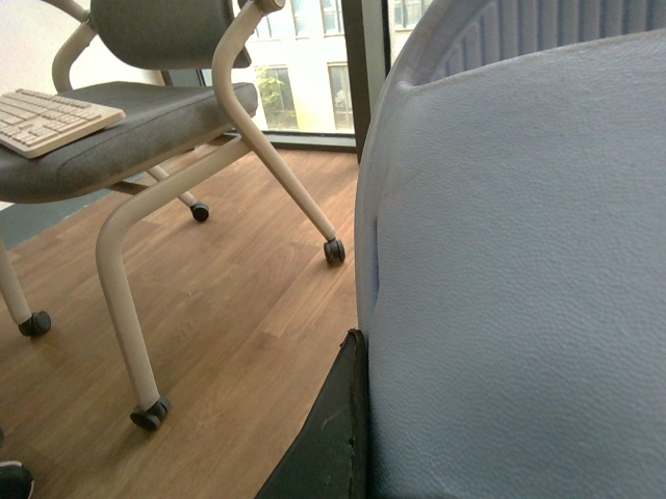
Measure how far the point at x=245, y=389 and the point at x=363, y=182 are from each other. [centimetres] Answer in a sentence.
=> Measured in 3D, the distance from the point at x=245, y=389 to the point at x=363, y=182 is 71.0 cm.
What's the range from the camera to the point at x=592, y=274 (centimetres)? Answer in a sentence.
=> Relative to the camera, the point at x=592, y=274 sits at a depth of 6.0 cm.
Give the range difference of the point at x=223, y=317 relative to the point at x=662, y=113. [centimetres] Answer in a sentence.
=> The distance from the camera to the point at x=223, y=317 exceeds that to the point at x=662, y=113 by 83.8 cm.
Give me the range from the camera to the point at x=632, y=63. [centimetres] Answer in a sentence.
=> The z-distance from the camera to the point at x=632, y=63 is 6.5 cm.
